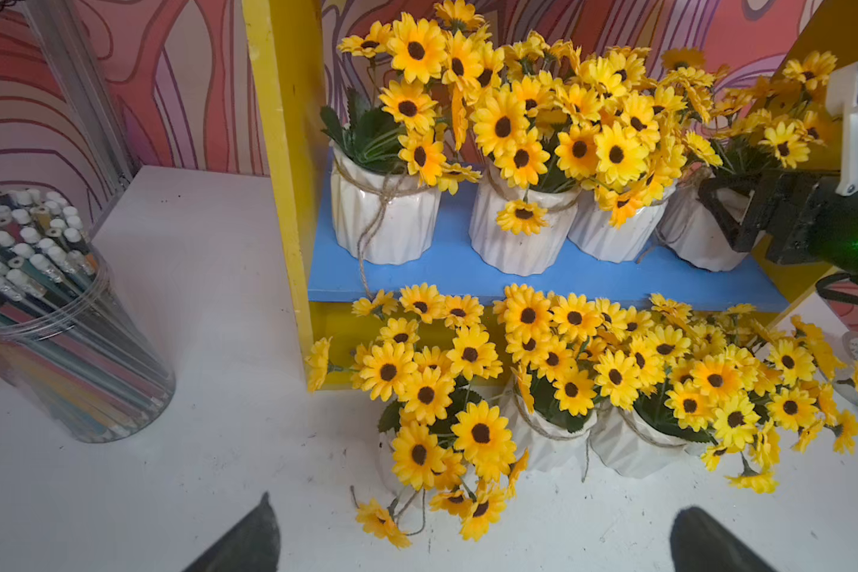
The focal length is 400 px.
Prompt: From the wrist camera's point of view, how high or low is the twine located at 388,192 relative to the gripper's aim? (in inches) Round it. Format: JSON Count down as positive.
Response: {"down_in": -1}

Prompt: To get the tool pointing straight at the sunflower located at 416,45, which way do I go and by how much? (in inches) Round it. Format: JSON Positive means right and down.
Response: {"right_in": -1, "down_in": -4}

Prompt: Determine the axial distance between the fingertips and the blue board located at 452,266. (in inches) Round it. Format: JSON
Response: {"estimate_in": 11}

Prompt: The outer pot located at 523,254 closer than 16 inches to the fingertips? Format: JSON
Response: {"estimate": true}

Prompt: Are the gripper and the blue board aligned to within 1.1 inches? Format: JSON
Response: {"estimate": false}

